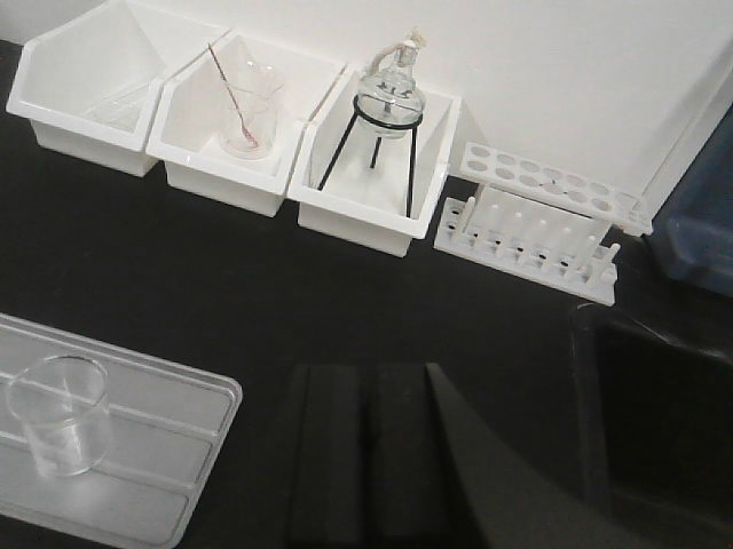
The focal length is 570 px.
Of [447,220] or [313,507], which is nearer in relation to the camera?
[313,507]

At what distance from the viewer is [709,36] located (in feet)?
2.073

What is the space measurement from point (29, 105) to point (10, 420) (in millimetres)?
353

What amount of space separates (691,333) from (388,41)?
1.637 feet

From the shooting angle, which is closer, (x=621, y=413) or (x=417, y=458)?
(x=417, y=458)

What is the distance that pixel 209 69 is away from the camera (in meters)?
0.666

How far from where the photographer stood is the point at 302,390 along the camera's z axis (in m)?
0.104

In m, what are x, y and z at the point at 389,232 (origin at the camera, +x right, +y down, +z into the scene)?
(0.024, -0.027, 0.625)

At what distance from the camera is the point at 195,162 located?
0.604 metres

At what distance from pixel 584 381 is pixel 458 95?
0.385 metres

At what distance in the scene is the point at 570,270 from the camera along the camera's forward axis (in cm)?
67.7

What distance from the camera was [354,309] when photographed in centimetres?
57.6

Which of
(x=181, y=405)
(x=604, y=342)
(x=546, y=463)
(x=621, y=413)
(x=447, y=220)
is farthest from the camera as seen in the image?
(x=447, y=220)

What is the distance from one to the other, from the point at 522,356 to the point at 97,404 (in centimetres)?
39.1

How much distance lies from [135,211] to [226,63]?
8.71 inches

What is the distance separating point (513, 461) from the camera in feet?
0.276

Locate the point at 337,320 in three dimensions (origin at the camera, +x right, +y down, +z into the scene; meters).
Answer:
(-0.031, 0.064, 0.559)

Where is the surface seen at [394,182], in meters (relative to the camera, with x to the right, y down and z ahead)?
(0.035, -0.100, 0.757)

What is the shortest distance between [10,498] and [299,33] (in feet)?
1.928

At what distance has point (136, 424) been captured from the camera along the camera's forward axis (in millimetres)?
434

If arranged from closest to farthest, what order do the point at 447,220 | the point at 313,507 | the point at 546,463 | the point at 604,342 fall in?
1. the point at 313,507
2. the point at 546,463
3. the point at 604,342
4. the point at 447,220

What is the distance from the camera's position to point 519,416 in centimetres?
52.2
